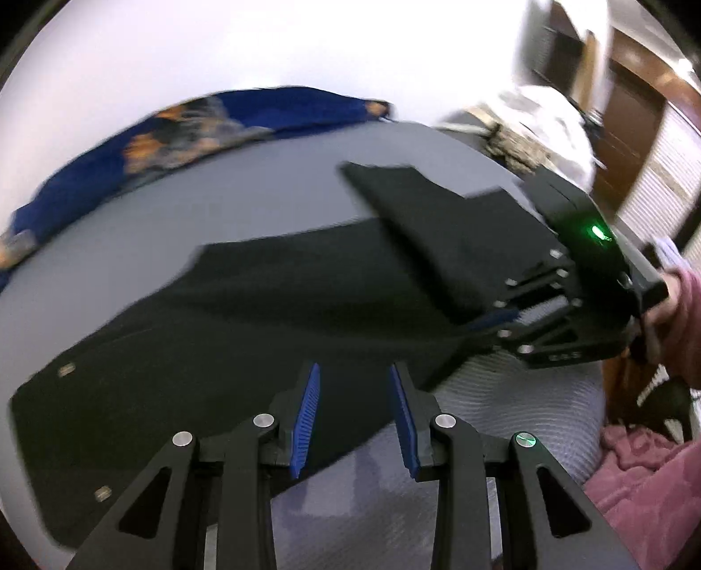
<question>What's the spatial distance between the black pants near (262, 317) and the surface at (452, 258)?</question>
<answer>Approximately 0.216 m</answer>
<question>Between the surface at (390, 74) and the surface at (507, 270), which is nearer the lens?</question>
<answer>The surface at (507, 270)</answer>
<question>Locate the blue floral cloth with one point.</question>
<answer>(142, 157)</answer>
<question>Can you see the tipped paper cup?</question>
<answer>No</answer>
